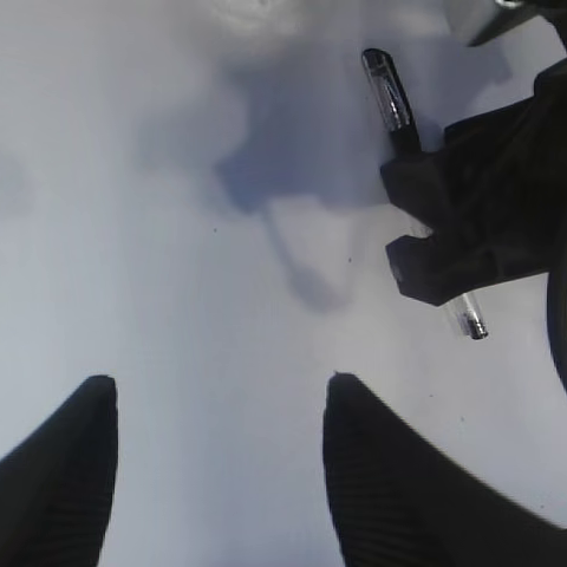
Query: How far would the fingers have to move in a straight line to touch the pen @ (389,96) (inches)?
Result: The pen @ (389,96) is 7.9 inches away.
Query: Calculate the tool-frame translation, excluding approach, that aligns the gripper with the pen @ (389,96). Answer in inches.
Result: Move 3.1 inches to the right and 1.9 inches up.
